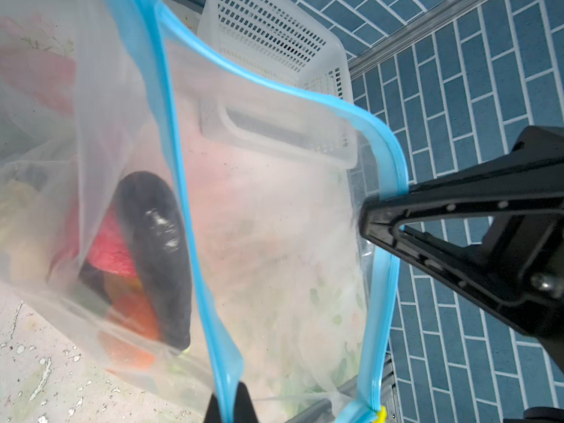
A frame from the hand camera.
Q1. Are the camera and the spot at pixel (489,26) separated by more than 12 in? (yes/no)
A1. Yes.

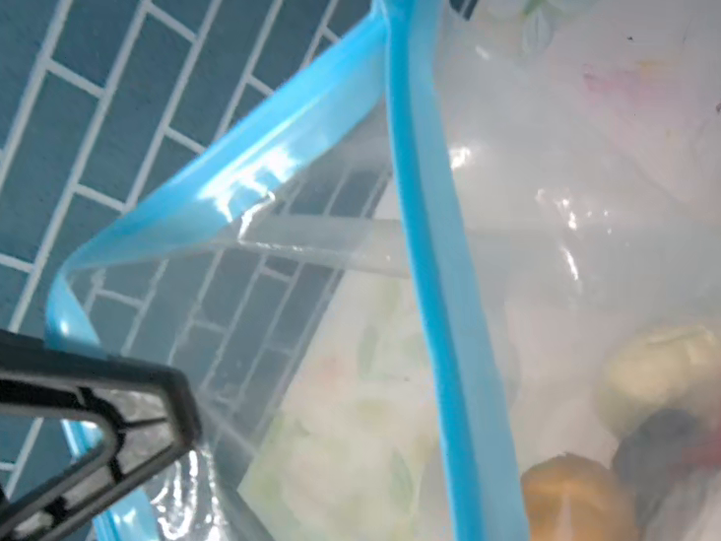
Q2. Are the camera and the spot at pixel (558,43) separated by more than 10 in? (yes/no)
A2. Yes.

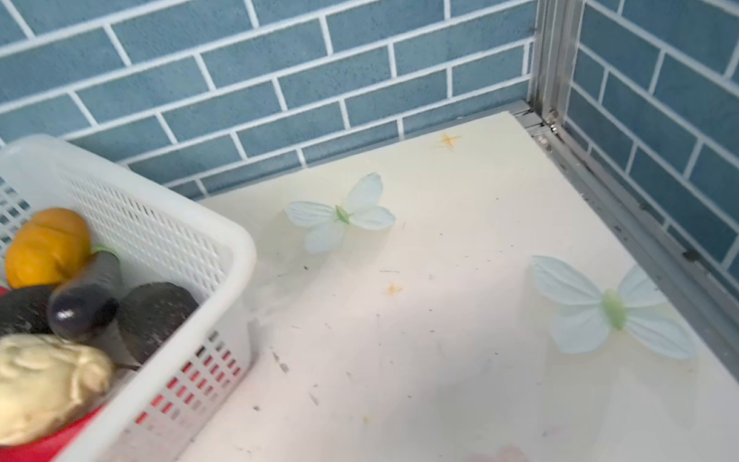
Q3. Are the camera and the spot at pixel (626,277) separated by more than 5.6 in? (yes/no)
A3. Yes.

